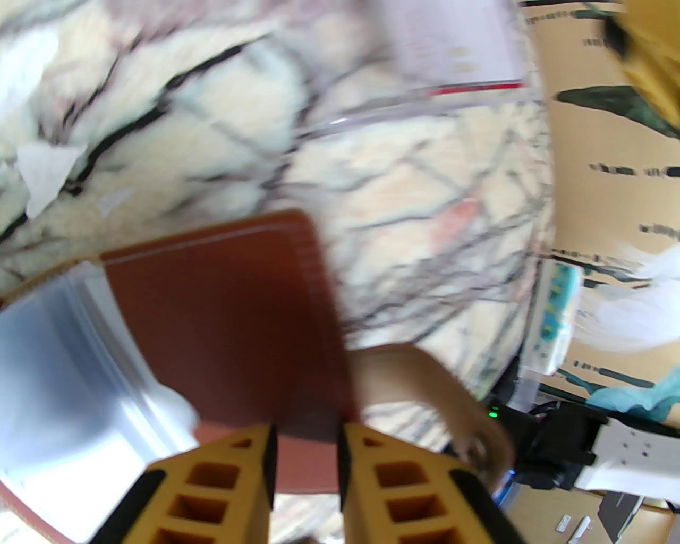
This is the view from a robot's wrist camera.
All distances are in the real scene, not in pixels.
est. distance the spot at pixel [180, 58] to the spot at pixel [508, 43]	5 in
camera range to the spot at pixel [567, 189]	16 in
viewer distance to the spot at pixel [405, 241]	7 in
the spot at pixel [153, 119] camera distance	4 in
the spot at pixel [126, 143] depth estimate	4 in
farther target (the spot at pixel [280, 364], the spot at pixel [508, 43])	the spot at pixel [508, 43]
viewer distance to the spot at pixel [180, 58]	4 in
